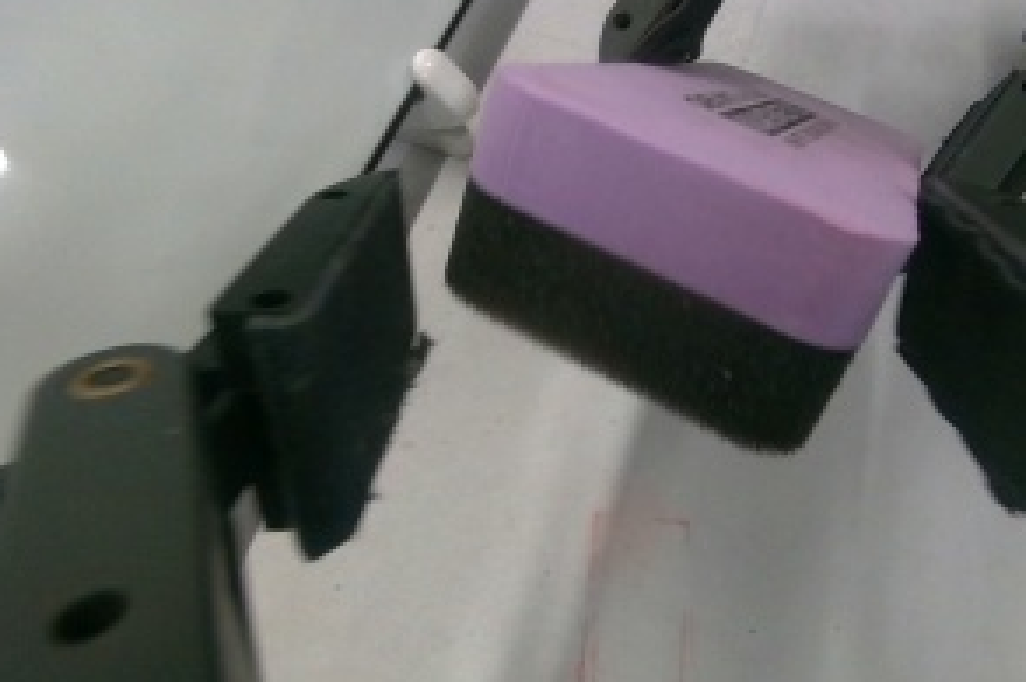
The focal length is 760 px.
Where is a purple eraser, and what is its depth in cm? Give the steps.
Position in the image: (691, 166)
Endpoints: (499, 77), (903, 261)
Span in pixels = √((903 - 499)² + (261 - 77)²) = 444 px
True span ≈ 4.9 cm
Distance = focal length × true span / span in pixels = 760 × 4.9 / 444 = 8.4 cm
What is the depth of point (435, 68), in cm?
21.1
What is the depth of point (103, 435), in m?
0.064
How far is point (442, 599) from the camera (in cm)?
17.3
